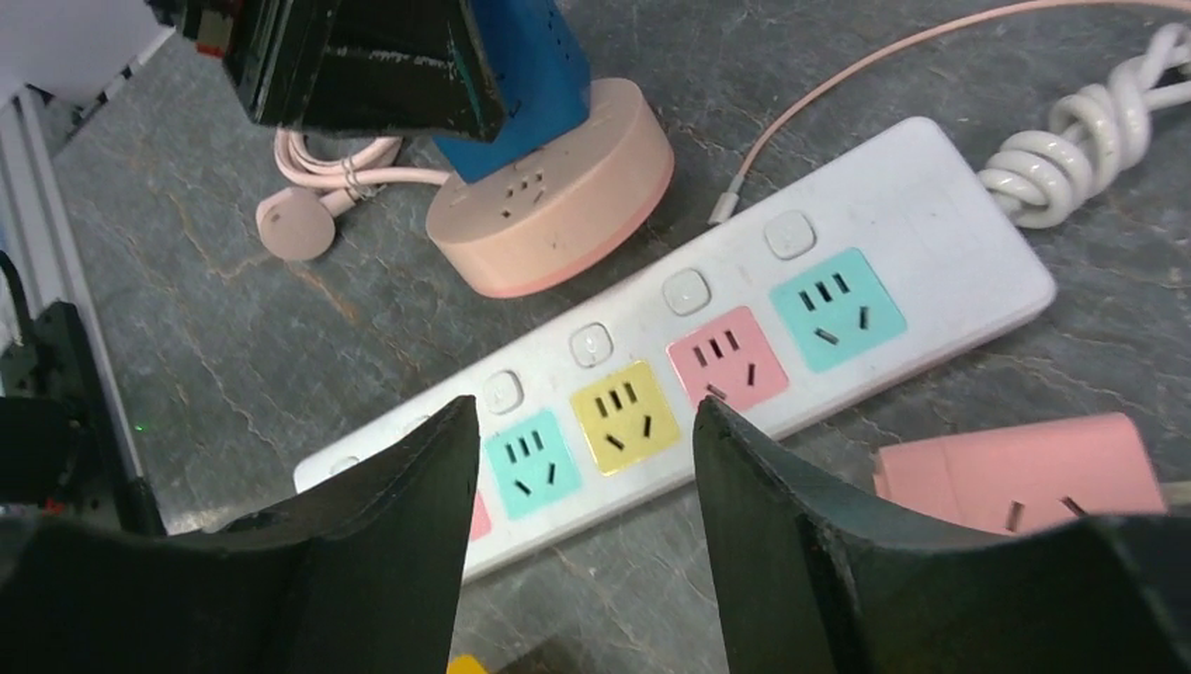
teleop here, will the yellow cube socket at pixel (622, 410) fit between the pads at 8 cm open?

Yes.

